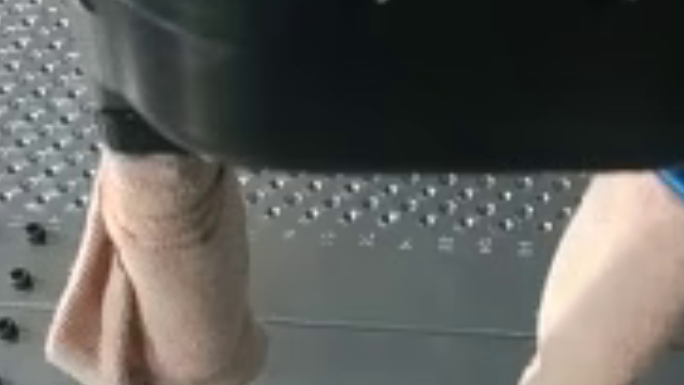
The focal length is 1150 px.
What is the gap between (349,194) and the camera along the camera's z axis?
59.6 cm

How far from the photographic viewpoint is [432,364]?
0.52 metres

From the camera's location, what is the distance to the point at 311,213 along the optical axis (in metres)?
0.59

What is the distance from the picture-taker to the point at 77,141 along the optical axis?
2.047 ft

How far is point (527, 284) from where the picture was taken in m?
0.55

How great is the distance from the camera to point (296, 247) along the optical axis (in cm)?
57.0

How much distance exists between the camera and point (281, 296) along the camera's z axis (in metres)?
0.55

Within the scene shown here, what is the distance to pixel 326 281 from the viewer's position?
1.820 feet

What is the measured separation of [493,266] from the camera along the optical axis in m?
0.56
